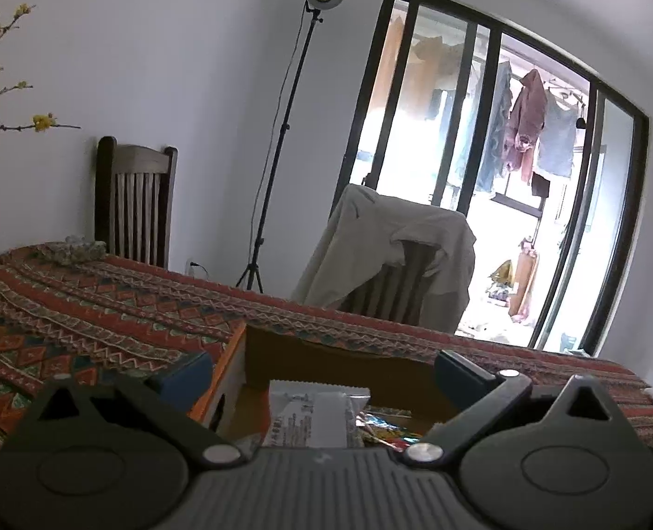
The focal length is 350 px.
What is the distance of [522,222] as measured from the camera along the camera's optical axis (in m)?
3.50

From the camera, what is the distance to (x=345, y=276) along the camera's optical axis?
1.13m

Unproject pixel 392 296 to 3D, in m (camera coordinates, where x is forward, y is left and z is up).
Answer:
(1.163, -0.223, -0.105)

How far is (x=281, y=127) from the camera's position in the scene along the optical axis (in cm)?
153.5

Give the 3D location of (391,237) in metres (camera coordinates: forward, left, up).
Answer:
(1.123, -0.211, 0.090)

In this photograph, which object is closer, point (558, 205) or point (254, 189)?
point (254, 189)

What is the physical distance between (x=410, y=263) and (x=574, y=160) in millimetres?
2608

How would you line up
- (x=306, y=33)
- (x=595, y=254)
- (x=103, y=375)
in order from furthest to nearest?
(x=595, y=254) > (x=306, y=33) > (x=103, y=375)

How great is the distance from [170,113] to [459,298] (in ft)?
3.66

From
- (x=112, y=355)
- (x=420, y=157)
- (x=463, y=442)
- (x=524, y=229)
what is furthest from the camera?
(x=524, y=229)

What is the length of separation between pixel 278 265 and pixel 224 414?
1.62 meters

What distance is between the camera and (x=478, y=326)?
3.10 m

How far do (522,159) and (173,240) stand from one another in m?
3.07

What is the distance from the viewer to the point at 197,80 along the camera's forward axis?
1042 millimetres

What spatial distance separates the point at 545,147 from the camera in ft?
8.23

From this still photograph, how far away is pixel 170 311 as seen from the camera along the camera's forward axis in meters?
0.45

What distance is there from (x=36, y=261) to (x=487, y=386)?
0.64m

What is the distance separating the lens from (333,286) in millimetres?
1135

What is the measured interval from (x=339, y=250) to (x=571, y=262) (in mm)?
1929

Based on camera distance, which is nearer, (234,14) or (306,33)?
(234,14)

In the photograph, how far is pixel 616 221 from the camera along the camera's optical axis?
2.04 metres

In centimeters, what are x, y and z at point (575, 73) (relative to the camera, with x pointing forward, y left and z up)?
(176.0, -181.7, 140.2)

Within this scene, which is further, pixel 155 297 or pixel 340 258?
pixel 340 258
